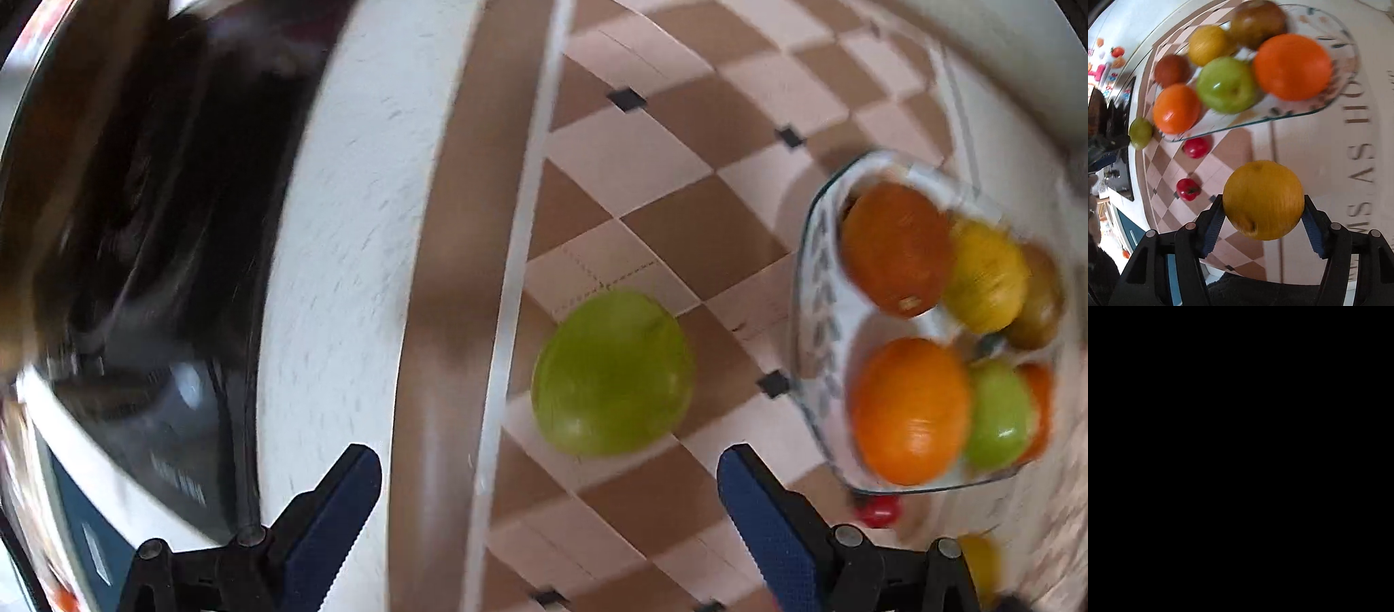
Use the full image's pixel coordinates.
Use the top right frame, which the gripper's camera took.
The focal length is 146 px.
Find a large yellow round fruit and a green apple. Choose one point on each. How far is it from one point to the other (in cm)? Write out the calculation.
Large yellow round fruit: pixel (1263, 200), depth ≈ 8.1 cm
Green apple: pixel (1226, 85), depth ≈ 9.8 cm
Difference in the image plane ≈ 8.5 cm
Depth difference = 9.8 − 8.1 = 1.7 cm
Straight-line distance = √(difference in the image plane² + depth difference²) = √(8.5² + 1.7²) = 8.7 cm
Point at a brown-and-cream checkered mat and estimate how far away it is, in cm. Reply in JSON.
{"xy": [1221, 174], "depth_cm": 17.0}
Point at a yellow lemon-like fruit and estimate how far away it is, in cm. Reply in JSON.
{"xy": [1209, 44], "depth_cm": 10.7}
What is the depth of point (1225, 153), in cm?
16.6
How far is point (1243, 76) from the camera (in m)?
0.099
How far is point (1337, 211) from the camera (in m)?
0.128
